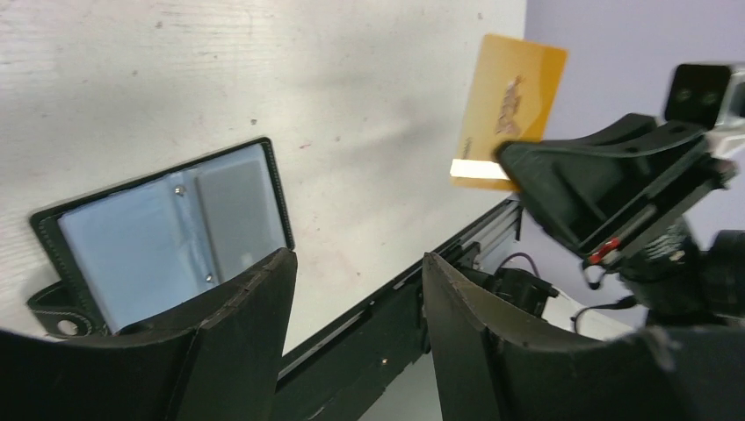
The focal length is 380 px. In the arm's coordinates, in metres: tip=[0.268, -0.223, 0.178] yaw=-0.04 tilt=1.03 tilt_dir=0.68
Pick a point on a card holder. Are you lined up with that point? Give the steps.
Card holder: pixel (148, 241)
Going straight down, the gripper lands at: (168, 196)
Error right in the picture ≈ -0.016 m
Error up in the picture ≈ -0.028 m
Picture right, in the arm's axes = (cos(yaw), sin(yaw)) = (cos(-0.04), sin(-0.04)) = (0.999, -0.040)
Picture up, in the arm's axes = (-sin(yaw), cos(yaw)) = (0.040, 0.999)
Move = error right × picture right + error up × picture up = -0.016 × (0.999, -0.040) + (-0.028) × (0.040, 0.999) = (-0.017, -0.027) m
New position = tip + move = (0.268, -0.223) + (-0.017, -0.027) = (0.251, -0.250) m
Length of the move = √((-0.017)² + (-0.027)²) = 0.032 m
Lined up (within 0.02 m)? 0.032 ≥ 0.02, so no
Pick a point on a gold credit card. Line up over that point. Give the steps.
Gold credit card: pixel (521, 65)
Going straight down, the gripper lands at: (168, 196)
Error right in the picture ≈ 0.118 m
Error up in the picture ≈ 0.079 m
Picture right, in the arm's axes = (cos(yaw), sin(yaw)) = (cos(-0.04), sin(-0.04)) = (0.999, -0.040)
Picture up, in the arm's axes = (-sin(yaw), cos(yaw)) = (0.040, 0.999)
Move = error right × picture right + error up × picture up = 0.118 × (0.999, -0.040) + 0.079 × (0.040, 0.999) = (0.121, 0.074) m
New position = tip + move = (0.268, -0.223) + (0.121, 0.074) = (0.389, -0.149) m
Length of the move = √(0.121² + 0.074²) = 0.142 m
Already lined up (within 0.02 m)? 0.142 ≥ 0.02, so no
